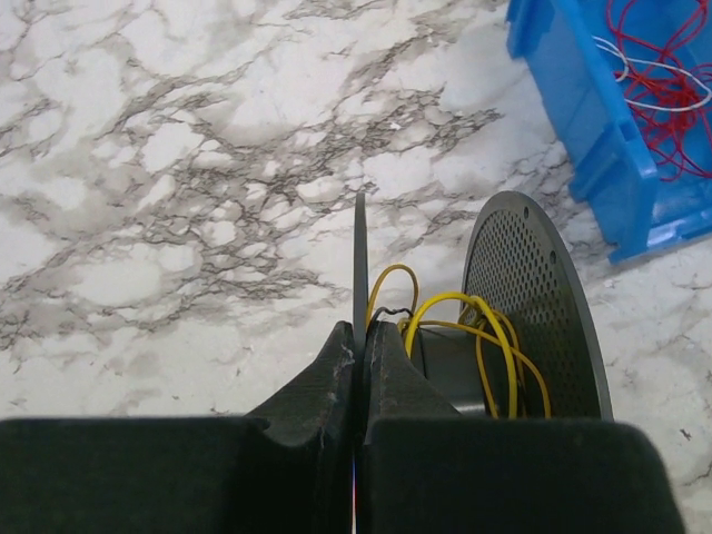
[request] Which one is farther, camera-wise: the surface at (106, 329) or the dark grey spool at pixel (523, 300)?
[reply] The surface at (106, 329).
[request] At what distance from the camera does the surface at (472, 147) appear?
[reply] About 15.7 inches.
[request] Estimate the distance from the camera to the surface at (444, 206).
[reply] About 15.5 inches.
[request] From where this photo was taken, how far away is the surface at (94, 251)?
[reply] About 17.1 inches.
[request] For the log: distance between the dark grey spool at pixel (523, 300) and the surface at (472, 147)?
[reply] About 10.1 inches.
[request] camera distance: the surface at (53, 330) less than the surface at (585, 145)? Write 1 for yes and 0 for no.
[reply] 0
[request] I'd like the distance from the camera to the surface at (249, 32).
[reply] About 17.8 inches.
